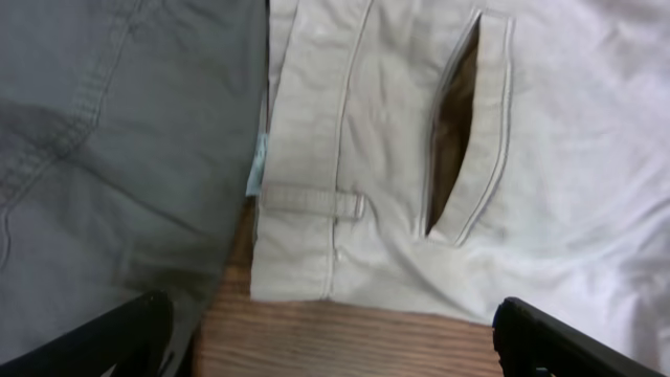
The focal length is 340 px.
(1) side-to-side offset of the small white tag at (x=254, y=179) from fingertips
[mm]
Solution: 46 millimeters to the left.
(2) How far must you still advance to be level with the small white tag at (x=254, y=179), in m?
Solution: 0.105 meters.
